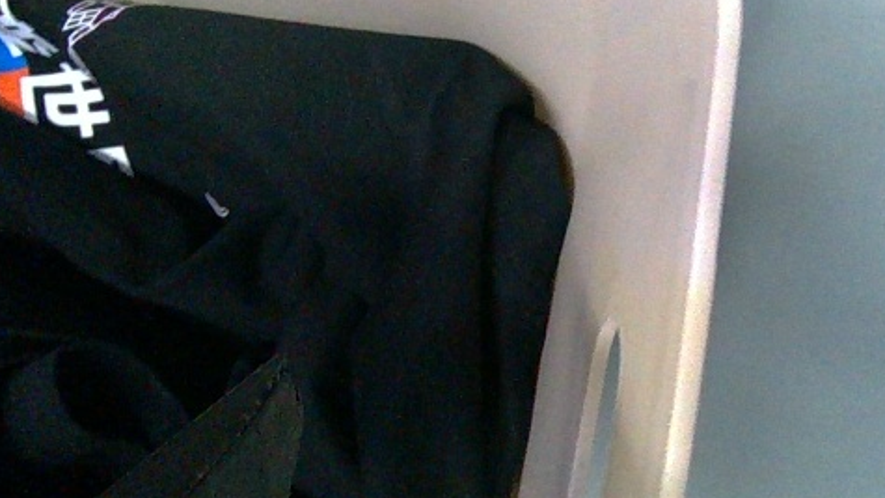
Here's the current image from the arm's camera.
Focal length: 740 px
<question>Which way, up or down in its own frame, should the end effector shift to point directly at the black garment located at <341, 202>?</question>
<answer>Down.</answer>
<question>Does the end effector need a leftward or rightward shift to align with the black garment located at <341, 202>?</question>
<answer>Left.</answer>
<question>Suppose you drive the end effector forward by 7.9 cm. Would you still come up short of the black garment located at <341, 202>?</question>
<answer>Yes.</answer>
